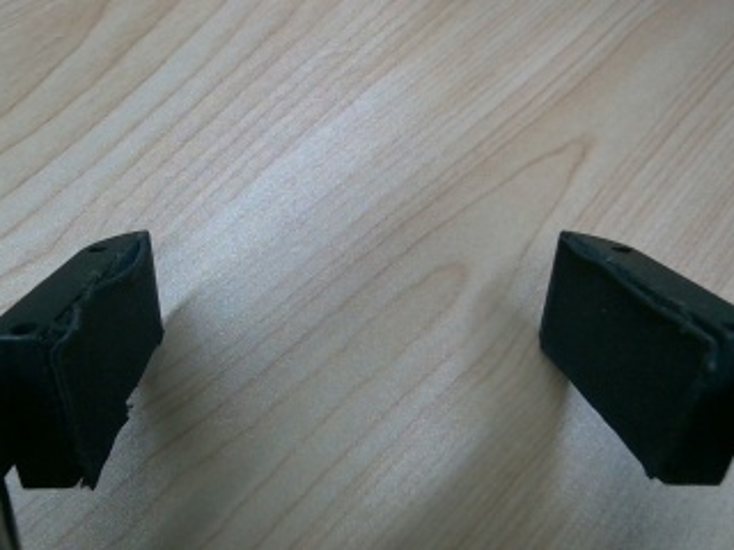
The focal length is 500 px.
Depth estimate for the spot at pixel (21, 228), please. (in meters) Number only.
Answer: 0.107
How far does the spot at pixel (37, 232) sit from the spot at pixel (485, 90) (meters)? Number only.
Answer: 0.117
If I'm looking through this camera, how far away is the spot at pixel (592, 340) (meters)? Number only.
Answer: 0.088
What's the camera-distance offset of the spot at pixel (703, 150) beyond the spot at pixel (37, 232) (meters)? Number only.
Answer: 0.026
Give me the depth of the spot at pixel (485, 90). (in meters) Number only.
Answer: 0.136
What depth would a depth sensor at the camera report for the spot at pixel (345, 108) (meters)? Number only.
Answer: 0.129
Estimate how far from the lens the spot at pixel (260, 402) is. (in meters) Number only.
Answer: 0.097
